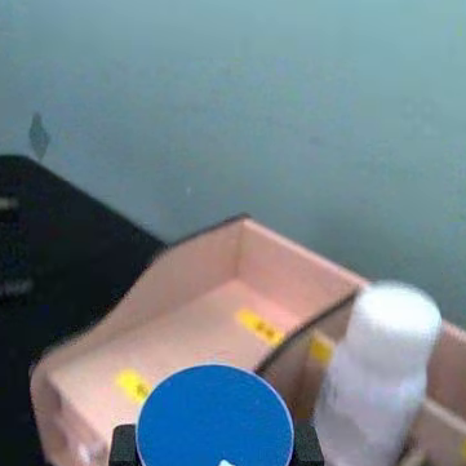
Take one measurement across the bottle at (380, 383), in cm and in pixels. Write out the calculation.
Real size: about 4.3 cm
Edges: (329, 363), (423, 400)
Apparent size = sqrt((423 - 329)^2 + (400 - 363)^2) = 101 px
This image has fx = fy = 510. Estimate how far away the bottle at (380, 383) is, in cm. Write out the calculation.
Distance = focal length * real size / apparent size = 510 * 4.3 / 101 = 21.7 cm
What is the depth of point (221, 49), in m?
0.459
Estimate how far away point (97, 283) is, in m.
0.550
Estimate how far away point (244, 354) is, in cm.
34.4
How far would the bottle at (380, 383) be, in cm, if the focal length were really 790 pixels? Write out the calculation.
Distance = focal length * real size / apparent size = 790 * 4.3 / 101 = 33.6 cm
